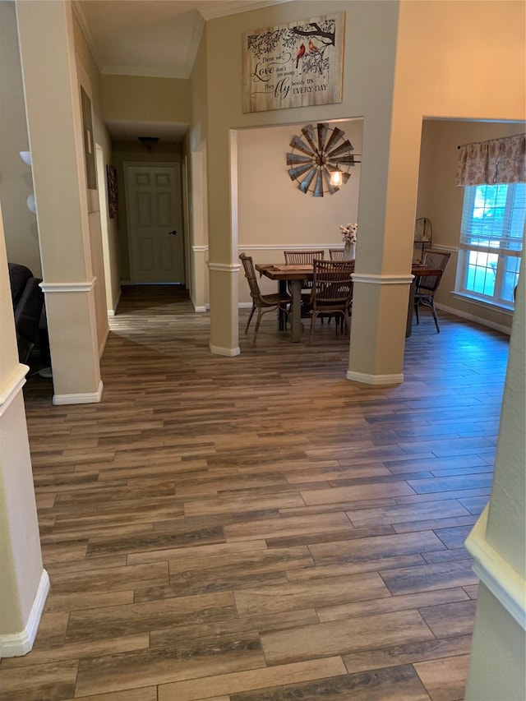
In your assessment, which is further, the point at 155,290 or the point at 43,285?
the point at 155,290

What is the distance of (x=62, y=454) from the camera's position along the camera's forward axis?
312 centimetres

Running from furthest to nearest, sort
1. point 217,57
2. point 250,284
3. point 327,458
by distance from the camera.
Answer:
point 250,284, point 217,57, point 327,458

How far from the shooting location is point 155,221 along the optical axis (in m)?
9.59

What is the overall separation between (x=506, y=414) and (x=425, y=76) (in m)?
3.65

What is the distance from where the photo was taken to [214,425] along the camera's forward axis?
3.56 metres

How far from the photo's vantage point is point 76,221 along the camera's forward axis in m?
3.58

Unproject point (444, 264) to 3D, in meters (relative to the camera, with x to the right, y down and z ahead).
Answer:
(2.15, -1.03, 6.10)

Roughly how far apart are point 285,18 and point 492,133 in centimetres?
335

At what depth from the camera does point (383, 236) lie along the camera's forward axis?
404cm

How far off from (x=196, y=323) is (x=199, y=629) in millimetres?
5003

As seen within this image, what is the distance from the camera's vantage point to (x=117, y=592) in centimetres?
202

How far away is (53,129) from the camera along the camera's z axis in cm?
342

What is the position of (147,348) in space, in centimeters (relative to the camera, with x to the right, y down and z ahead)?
(-122, -2, 541)

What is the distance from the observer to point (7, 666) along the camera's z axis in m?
1.69

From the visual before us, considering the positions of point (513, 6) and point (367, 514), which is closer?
point (367, 514)

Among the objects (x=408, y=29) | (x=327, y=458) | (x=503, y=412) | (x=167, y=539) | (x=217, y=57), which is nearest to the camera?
(x=503, y=412)

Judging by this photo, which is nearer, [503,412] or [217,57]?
[503,412]

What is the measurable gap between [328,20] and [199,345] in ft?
10.4

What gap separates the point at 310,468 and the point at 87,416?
1.71 metres

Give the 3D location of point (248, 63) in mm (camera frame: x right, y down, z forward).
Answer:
(-123, -2449, 4383)

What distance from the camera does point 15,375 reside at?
67.4 inches

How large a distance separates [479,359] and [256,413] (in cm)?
268
